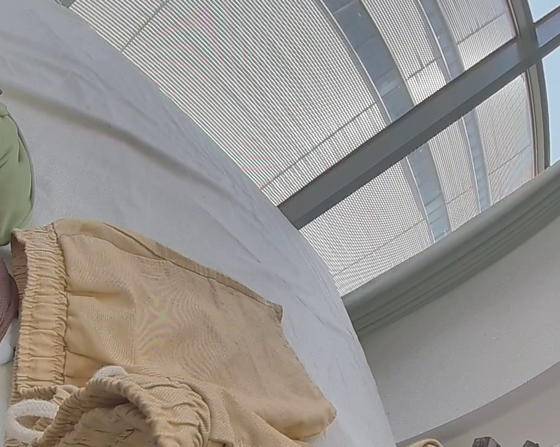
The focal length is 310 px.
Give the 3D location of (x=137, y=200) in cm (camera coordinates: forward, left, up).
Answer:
(37.2, 17.7, 3.5)

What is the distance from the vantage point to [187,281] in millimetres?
346

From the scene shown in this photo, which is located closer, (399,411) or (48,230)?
(48,230)

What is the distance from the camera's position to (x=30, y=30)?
42.3cm

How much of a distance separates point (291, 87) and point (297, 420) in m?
1.270

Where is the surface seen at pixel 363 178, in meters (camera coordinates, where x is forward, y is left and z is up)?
(1.558, -0.399, 0.216)

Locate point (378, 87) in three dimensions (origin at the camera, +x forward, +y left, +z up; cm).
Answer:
(143.2, -46.1, 60.8)

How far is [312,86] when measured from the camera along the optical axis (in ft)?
4.404

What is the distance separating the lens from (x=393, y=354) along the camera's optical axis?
2.011m

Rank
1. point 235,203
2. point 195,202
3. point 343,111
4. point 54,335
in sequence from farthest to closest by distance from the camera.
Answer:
point 343,111 > point 235,203 > point 195,202 > point 54,335

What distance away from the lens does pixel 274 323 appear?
0.524 m

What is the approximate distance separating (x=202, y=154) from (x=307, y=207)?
0.835 m

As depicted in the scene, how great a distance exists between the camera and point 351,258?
1946mm

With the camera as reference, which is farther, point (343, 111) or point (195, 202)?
point (343, 111)

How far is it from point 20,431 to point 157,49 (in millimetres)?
1255

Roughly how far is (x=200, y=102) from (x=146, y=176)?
90.5cm

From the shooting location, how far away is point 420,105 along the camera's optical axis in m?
1.528

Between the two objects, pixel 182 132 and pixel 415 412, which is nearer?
pixel 182 132

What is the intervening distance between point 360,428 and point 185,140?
82.9cm

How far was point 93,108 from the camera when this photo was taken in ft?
1.383

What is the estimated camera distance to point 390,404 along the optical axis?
1.818 m

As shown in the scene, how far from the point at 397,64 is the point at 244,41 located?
2.225 feet

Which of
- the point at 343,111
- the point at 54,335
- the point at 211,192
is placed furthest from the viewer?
the point at 343,111
